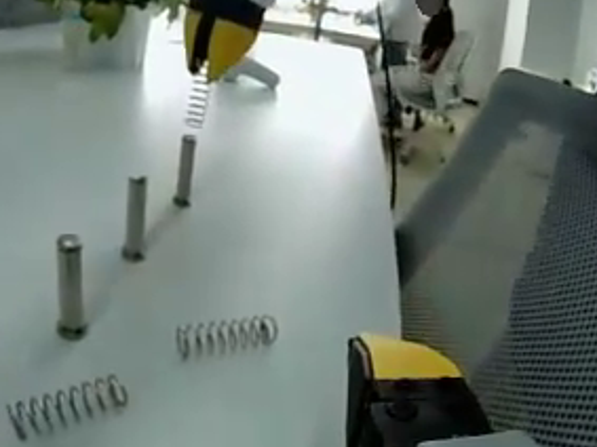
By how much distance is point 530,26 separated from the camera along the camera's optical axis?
12.615 feet

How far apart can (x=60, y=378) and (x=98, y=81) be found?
65.2 cm

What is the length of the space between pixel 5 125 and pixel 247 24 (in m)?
0.351

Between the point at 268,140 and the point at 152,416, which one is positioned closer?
the point at 152,416

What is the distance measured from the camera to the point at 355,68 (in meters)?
1.284

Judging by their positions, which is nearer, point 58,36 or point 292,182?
point 292,182

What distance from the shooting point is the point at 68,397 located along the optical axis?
175 mm

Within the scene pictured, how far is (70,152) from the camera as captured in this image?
0.405 meters

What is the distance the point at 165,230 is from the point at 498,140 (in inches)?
10.56

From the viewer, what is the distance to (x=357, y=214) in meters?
0.413

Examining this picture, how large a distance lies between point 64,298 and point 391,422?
0.174 meters

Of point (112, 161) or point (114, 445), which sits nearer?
point (114, 445)

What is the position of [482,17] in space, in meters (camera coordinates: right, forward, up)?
(2.200, 4.342, 2.105)

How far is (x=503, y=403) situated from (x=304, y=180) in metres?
0.308

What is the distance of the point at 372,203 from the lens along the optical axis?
441mm

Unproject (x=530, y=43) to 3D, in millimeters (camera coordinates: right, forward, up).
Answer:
(2500, 3872, 1618)

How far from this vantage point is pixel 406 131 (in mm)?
3800

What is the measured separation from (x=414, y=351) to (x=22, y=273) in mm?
236

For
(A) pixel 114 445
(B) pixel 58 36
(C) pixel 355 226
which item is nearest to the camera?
(A) pixel 114 445

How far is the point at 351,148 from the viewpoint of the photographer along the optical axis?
0.580 meters

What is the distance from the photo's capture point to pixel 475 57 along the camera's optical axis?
450.1 cm

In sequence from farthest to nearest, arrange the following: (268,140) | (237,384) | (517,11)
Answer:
1. (517,11)
2. (268,140)
3. (237,384)

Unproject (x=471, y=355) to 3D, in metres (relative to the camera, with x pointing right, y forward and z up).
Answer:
(0.110, 0.254, -0.084)
